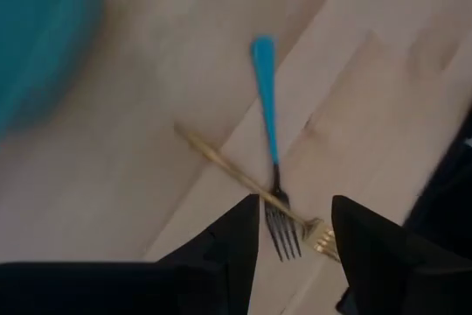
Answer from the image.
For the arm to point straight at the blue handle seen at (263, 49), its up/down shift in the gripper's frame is 6 centimeters up.
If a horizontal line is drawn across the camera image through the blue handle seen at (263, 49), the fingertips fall below it.
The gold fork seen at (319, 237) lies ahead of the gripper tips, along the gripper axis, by 12 centimeters.
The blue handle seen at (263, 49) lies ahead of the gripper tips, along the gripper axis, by 13 centimeters.
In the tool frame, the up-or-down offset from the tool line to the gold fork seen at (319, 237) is 10 centimeters down.
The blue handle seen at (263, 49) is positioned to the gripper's left.
